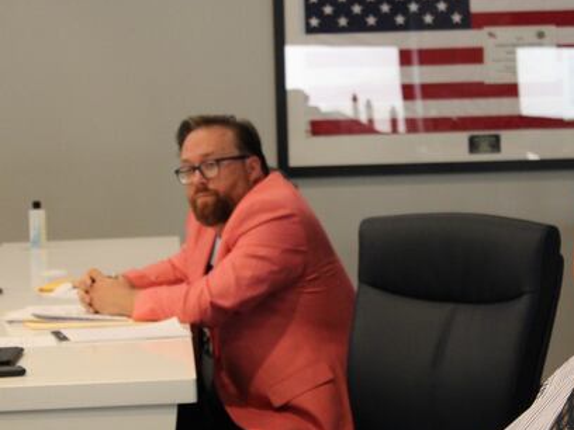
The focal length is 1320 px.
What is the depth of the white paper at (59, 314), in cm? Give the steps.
Edges: (4, 317), (126, 318)
True size ~ 31.7 cm
Size in pixels = sqrt((126 - 4)**2 + (318 - 317)**2) = 122 px
Depth = focal length * true size / size in pixels = 1320 * 31.7 / 122 = 343.0 cm
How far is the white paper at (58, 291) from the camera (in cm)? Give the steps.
Edges: (42, 294), (78, 294)
True size ~ 10.6 cm
Size in pixels = 78 - 42 = 36 px
Depth = focal length * true size / size in pixels = 1320 * 10.6 / 36 = 388.7 cm
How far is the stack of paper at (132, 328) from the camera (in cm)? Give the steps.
Edges: (64, 336), (188, 327)
True size ~ 29.7 cm
Size in pixels = sqrt((188 - 64)**2 + (336 - 327)**2) = 124 px
Depth = focal length * true size / size in pixels = 1320 * 29.7 / 124 = 316.2 cm
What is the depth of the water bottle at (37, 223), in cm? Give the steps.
Edges: (36, 200), (37, 247)
True size ~ 18.2 cm
Size in pixels = sqrt((37 - 36)**2 + (247 - 200)**2) = 47 px
Depth = focal length * true size / size in pixels = 1320 * 18.2 / 47 = 511.1 cm
